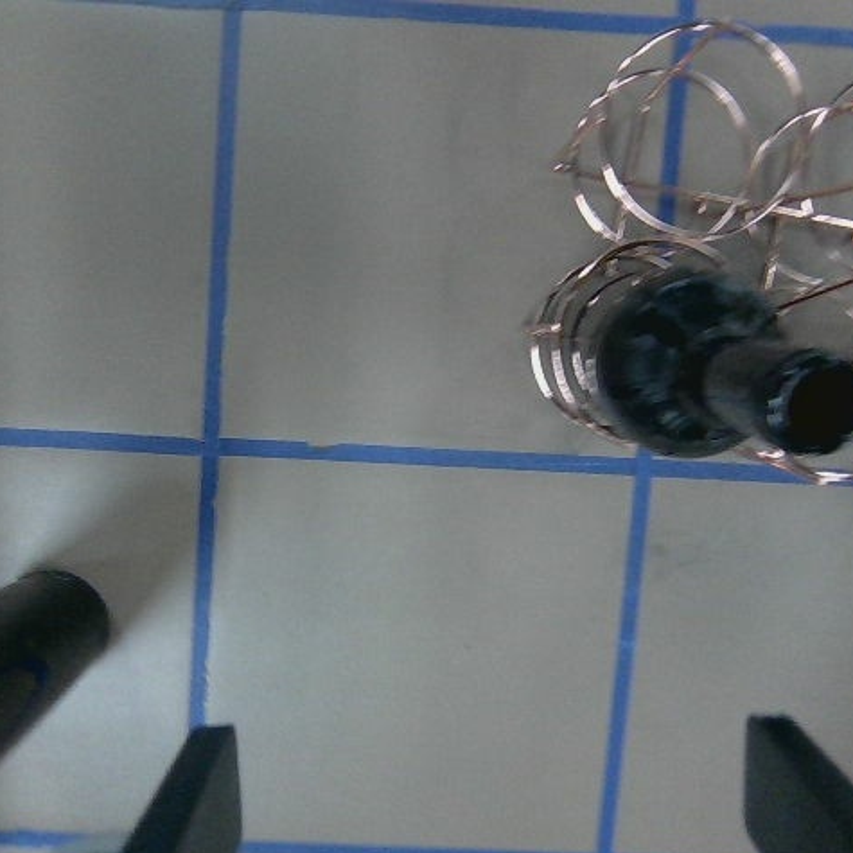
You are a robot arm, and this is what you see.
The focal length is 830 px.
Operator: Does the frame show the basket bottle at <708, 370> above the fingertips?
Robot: Yes.
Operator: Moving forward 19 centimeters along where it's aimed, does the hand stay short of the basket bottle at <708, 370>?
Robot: no
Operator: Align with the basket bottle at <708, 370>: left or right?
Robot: Right.
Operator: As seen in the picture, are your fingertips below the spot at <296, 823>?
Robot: No.
